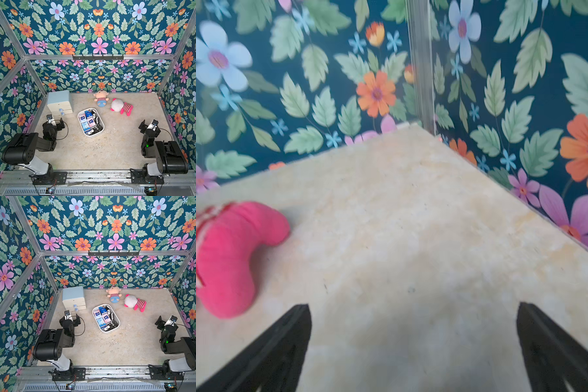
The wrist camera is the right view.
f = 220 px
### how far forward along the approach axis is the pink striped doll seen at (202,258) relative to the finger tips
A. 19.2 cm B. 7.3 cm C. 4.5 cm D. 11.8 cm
B

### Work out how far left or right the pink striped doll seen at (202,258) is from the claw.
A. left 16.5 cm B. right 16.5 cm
A

